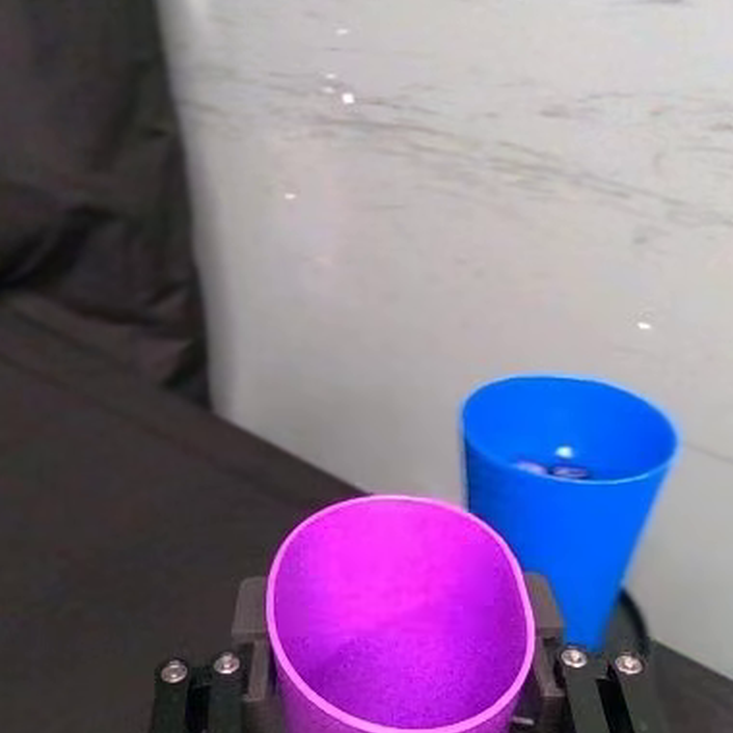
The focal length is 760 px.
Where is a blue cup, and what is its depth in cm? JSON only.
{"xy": [568, 456], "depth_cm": 25.9}
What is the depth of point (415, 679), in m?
0.173
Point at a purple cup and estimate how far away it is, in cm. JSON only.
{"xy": [398, 595], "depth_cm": 17.0}
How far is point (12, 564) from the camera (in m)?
0.424
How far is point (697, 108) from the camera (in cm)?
51.8
